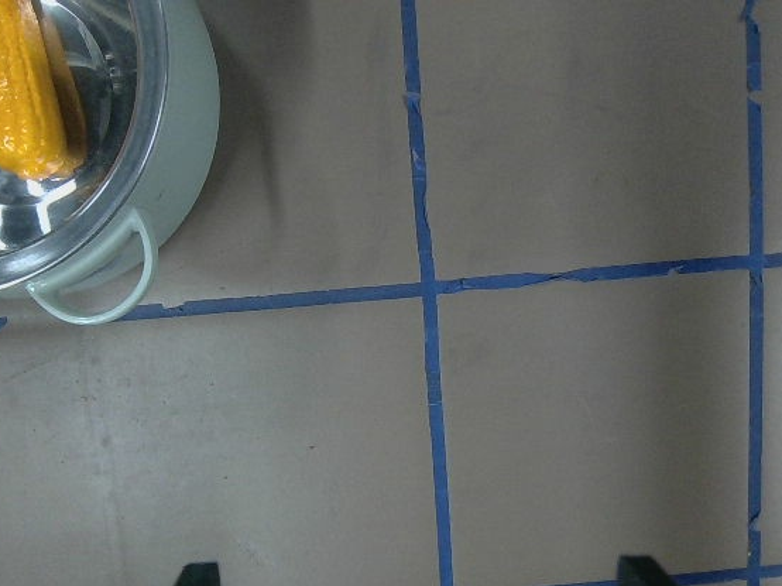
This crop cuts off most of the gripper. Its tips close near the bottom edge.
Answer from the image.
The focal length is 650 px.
Input: how far should the hand go to the side and up or down to be in front of the corn at x=0, y=36
(in millimeters) No need to be exact. Use a full sentence.
Output: You point straight at the corn at x=0, y=36 after moving 213 millimeters to the left and 206 millimeters up.
Input: what is distance of the corn at x=0, y=36 to the camera
(in millimeters) No need to be exact. Use a full sentence.
Output: In this image, the depth of the corn at x=0, y=36 is roughly 356 millimeters.
